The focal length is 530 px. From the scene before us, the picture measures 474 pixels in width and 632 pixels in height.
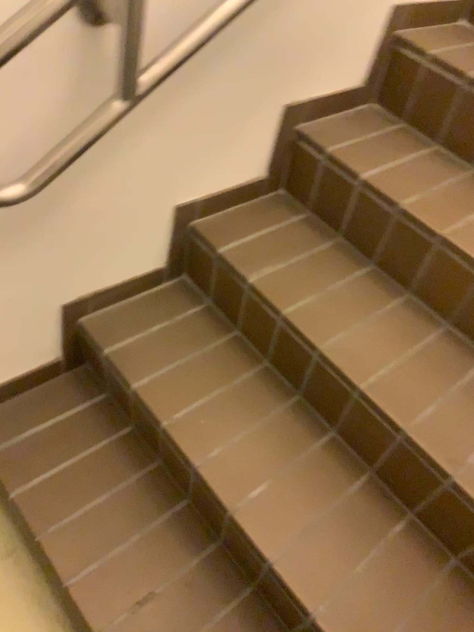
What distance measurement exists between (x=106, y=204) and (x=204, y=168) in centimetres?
23

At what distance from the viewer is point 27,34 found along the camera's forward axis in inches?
25.7

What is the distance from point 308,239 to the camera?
1.26 m

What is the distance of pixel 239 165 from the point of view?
3.89 ft

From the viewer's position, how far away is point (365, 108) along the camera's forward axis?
1.34 meters

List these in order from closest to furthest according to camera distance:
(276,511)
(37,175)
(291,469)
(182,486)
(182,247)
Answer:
1. (37,175)
2. (276,511)
3. (291,469)
4. (182,486)
5. (182,247)

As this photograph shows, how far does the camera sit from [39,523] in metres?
1.06

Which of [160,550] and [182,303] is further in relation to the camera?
[182,303]

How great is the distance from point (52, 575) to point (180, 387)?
0.43 meters

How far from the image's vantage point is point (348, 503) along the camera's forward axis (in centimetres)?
102

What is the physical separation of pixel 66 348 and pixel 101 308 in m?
0.12

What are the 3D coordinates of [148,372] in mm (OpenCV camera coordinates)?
(-187, 135, 1126)

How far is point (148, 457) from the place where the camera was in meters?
1.19

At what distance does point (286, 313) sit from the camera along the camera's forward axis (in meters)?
1.09

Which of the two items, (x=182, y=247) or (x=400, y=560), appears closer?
(x=400, y=560)

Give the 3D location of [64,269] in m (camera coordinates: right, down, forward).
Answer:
(-0.34, -0.08, 1.05)

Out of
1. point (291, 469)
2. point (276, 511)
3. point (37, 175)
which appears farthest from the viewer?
point (291, 469)

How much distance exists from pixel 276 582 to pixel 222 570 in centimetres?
17

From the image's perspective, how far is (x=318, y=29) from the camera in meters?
1.04

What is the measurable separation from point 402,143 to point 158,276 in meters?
0.67

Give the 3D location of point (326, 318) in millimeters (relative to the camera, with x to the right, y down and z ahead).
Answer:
(183, 19, 1084)

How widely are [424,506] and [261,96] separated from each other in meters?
0.86
